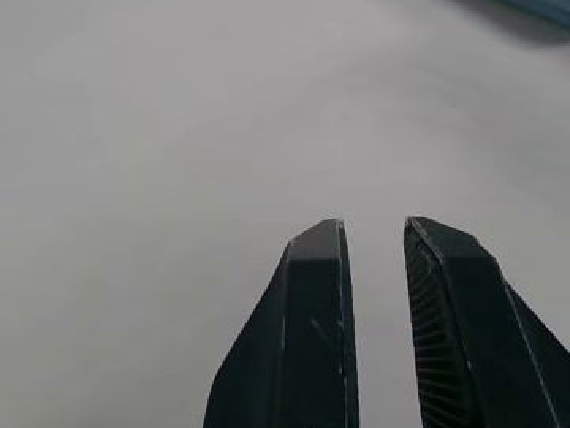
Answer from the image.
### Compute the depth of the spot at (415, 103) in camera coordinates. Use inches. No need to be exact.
approximately 11 inches

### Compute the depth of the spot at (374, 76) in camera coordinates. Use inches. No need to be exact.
approximately 11 inches

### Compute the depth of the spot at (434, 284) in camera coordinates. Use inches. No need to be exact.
approximately 3 inches

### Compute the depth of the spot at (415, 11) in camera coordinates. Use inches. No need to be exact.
approximately 13 inches

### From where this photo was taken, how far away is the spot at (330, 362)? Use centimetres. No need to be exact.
approximately 6 centimetres

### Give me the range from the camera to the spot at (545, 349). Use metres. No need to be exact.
approximately 0.07 metres

